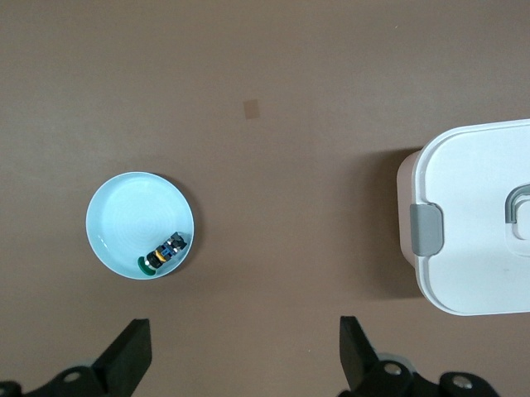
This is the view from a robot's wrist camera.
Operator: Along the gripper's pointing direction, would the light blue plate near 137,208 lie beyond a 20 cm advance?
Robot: Yes
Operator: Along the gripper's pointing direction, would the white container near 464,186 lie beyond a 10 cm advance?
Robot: Yes
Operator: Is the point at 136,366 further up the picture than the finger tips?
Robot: No
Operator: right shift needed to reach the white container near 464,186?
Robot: Yes
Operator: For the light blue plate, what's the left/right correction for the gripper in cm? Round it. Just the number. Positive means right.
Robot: -22
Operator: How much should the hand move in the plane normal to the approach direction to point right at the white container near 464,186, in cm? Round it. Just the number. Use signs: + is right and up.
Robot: 25, 6
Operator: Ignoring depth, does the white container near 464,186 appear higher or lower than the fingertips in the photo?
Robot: Higher
